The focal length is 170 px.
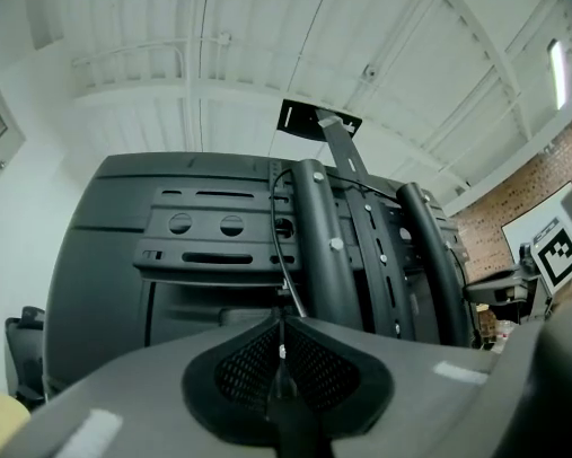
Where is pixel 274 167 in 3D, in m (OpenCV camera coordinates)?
(-0.023, -0.130, 0.349)

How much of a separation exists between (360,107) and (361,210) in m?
1.73

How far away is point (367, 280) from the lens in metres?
0.21

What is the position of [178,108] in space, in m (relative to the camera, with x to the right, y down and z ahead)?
(-0.977, -1.125, 1.227)

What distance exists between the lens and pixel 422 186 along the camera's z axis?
2.44m

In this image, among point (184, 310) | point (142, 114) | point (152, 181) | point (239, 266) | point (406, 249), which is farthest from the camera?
point (142, 114)

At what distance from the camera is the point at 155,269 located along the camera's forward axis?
158 millimetres

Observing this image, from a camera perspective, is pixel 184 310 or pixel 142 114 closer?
pixel 184 310

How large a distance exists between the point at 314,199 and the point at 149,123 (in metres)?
2.03

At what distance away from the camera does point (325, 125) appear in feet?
1.21

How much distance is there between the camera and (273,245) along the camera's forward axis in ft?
0.67

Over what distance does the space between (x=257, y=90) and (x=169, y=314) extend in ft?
5.04

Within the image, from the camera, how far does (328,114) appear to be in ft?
1.36

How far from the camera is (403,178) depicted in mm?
2308

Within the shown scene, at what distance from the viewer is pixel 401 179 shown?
2326 mm

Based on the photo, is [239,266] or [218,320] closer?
[239,266]

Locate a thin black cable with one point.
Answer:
(278,248)

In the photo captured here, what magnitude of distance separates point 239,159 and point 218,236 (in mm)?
282
